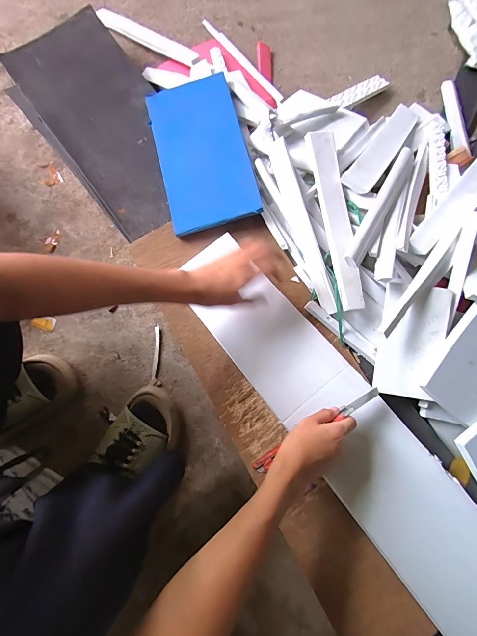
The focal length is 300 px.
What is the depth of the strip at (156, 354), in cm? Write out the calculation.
Endpoints: (158, 325), (154, 384)
True span ≈ 10.7 cm
Apparent span = √((158 − 154)² + (384 − 325)²) = 59 px
Depth = focal length × true span / apparent span = 300 × 10.7 / 59 = 54.4 cm
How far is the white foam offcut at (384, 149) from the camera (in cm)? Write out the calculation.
Endpoints: (414, 112), (351, 190)
True span ≈ 17.5 cm
Apparent span = √((414 − 351)² + (190 − 112)²) = 100 px
Depth = focal length × true span / apparent span = 300 × 17.5 / 100 = 52.5 cm
